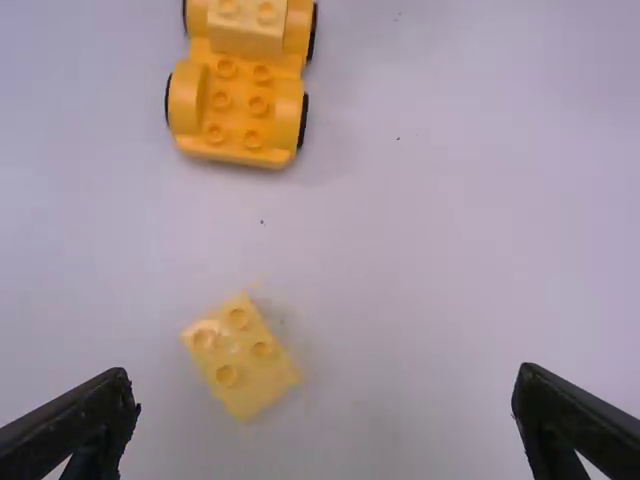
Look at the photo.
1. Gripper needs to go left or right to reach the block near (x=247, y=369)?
Left, I think.
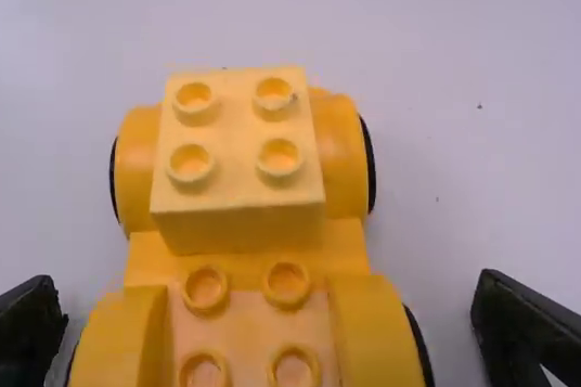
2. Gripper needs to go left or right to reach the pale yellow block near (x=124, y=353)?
Left, I think.
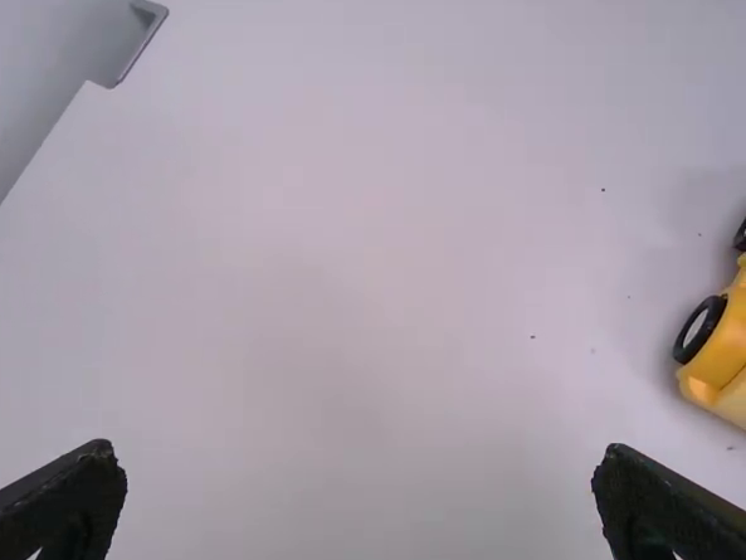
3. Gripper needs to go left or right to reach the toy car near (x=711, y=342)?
Right, I think.
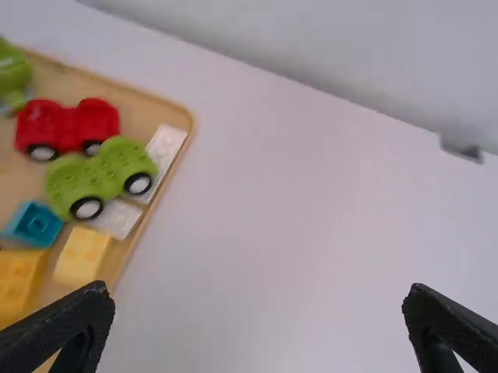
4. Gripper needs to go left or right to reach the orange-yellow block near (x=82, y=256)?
Left, I think.
